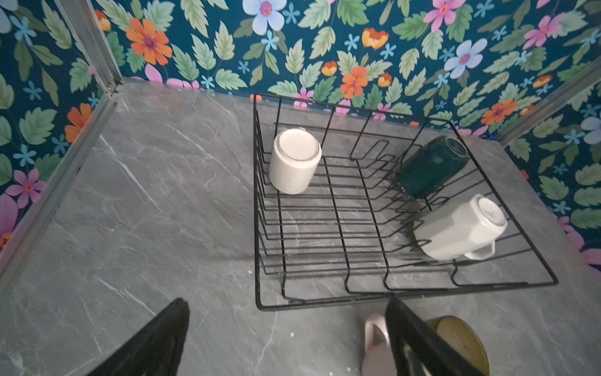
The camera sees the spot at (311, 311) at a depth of 322mm.
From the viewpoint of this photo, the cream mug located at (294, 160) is 337mm away.
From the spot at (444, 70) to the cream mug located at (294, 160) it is 516mm.
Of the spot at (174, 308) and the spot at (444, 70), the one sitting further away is the spot at (444, 70).
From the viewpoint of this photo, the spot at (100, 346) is 254mm away.
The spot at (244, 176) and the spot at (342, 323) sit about 294mm from each other.
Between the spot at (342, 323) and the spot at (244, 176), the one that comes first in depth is the spot at (342, 323).
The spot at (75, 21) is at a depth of 403mm.
